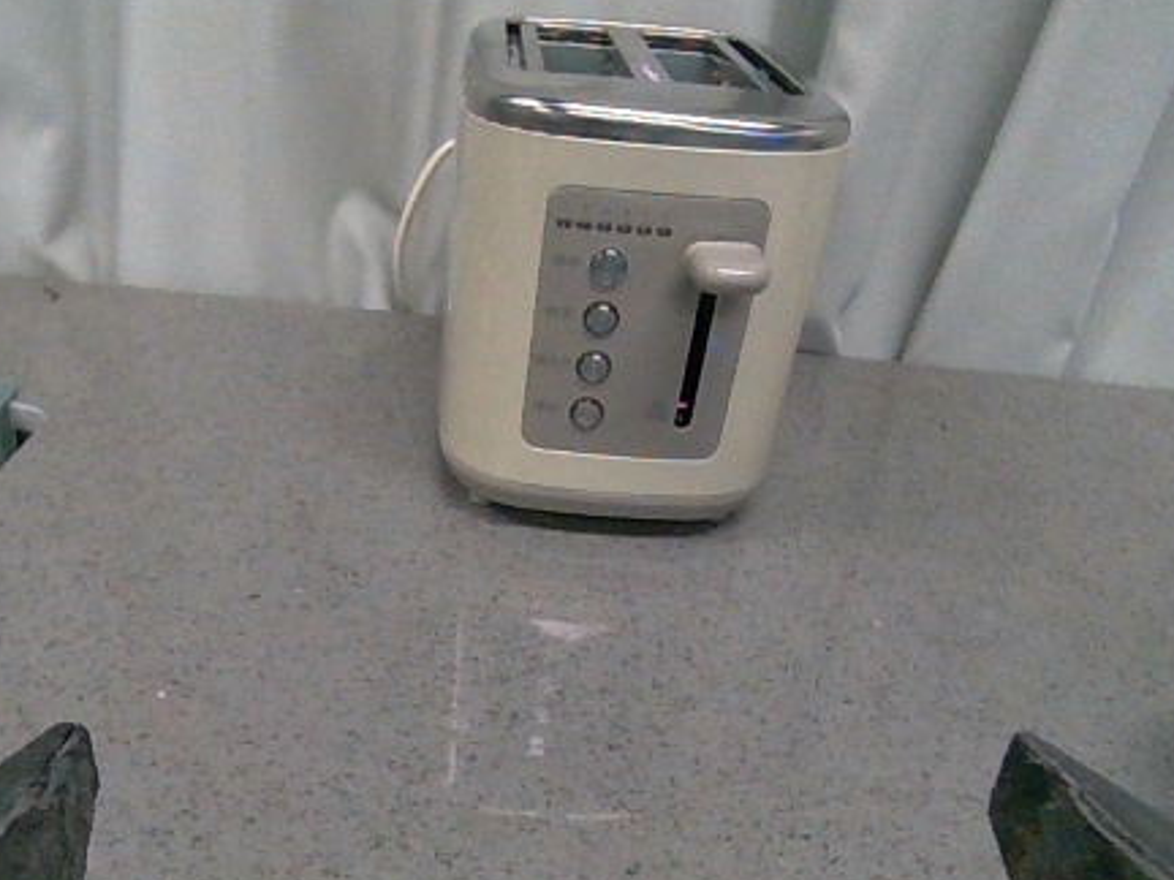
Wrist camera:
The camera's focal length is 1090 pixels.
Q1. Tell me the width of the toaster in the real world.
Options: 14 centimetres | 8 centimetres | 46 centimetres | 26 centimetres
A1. 14 centimetres

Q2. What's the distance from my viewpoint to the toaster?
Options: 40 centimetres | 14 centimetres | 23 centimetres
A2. 40 centimetres

